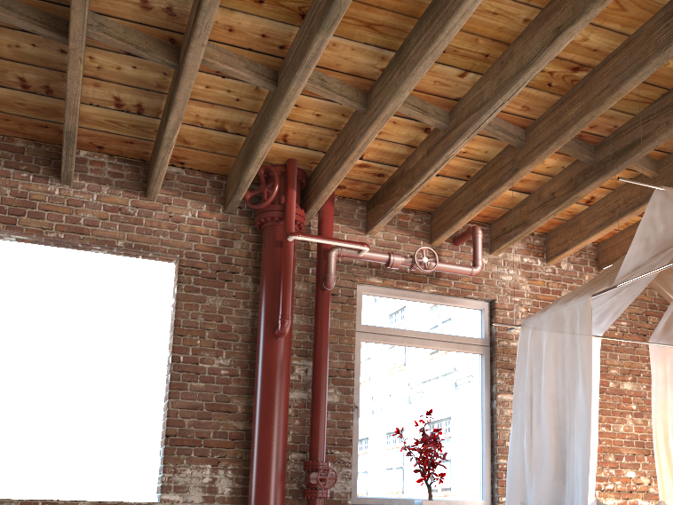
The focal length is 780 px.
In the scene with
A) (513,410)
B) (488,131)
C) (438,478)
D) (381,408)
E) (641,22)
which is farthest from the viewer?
(381,408)

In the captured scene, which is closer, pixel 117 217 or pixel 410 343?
pixel 117 217

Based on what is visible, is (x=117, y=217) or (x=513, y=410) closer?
(x=513, y=410)

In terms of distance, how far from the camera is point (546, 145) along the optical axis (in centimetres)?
521

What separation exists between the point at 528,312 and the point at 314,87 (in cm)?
306

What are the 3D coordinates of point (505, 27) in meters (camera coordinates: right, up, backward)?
(0.94, 1.25, -4.53)

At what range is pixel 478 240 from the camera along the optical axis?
21.0 ft

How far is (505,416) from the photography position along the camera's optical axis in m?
6.45

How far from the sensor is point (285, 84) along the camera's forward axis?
475cm

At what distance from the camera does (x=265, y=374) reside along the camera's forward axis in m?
5.57

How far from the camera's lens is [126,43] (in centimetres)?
460

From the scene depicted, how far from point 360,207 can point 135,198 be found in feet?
5.88

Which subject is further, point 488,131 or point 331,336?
point 331,336

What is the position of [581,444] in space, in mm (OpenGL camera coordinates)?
(1404, -1086, -4308)

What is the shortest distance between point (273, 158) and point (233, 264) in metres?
0.85

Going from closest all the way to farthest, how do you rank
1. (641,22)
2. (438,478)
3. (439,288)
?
(641,22) → (438,478) → (439,288)

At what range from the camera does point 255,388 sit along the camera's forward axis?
5.61 m

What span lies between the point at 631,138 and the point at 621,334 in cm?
247

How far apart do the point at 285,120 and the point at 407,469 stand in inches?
115

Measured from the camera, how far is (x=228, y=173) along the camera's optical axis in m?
6.20

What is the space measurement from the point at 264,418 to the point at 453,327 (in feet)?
6.52

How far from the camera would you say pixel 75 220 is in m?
5.76

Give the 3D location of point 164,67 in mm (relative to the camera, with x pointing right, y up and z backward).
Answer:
(-1034, 1103, -4966)
